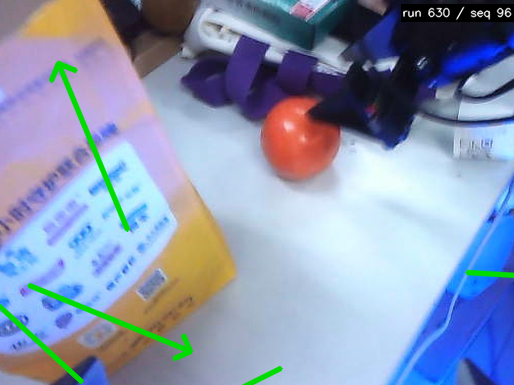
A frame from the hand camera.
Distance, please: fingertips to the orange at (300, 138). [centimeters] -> 33 centimeters
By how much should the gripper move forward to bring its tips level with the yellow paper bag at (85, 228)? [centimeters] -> 13 centimeters
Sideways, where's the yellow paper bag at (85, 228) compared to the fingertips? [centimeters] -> Left 11 centimeters
